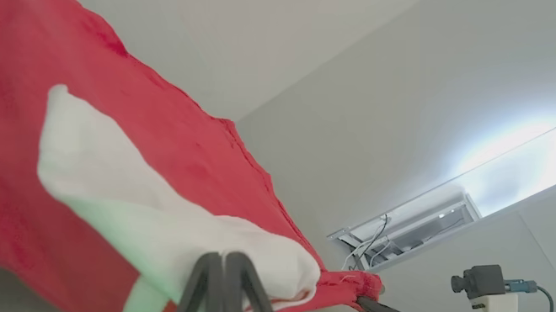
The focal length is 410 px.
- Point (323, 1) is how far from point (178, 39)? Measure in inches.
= 8.8
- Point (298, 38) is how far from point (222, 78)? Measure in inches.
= 5.4
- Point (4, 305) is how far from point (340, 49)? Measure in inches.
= 26.6
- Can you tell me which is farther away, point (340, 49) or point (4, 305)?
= point (340, 49)
